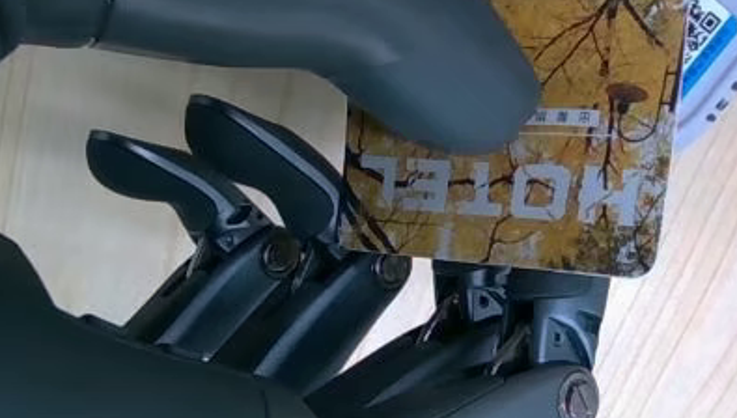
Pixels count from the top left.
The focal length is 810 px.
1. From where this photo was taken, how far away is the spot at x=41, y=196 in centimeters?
20.9
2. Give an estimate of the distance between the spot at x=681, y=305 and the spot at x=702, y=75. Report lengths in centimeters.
6.3
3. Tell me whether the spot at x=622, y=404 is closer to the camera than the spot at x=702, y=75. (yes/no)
No.
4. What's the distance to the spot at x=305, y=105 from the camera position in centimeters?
19.4
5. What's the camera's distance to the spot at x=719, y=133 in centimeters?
18.1
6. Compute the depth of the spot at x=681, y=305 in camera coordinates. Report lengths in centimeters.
20.3
